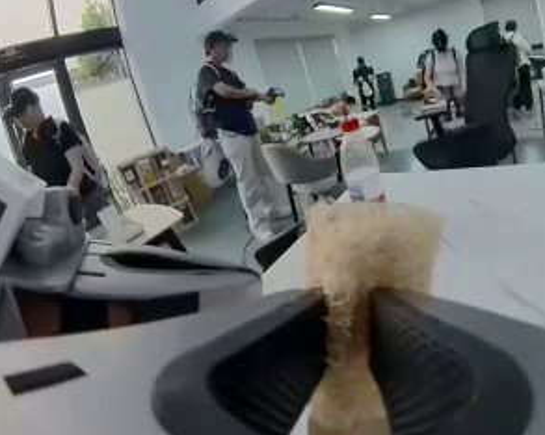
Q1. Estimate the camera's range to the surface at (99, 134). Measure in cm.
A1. 364.8

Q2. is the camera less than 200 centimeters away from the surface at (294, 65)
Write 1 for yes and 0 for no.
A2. 0

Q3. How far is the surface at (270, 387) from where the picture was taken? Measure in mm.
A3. 87

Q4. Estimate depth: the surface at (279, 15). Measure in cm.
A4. 409.0

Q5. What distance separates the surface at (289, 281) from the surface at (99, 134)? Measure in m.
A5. 4.138

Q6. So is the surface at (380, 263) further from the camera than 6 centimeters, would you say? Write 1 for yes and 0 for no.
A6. 1

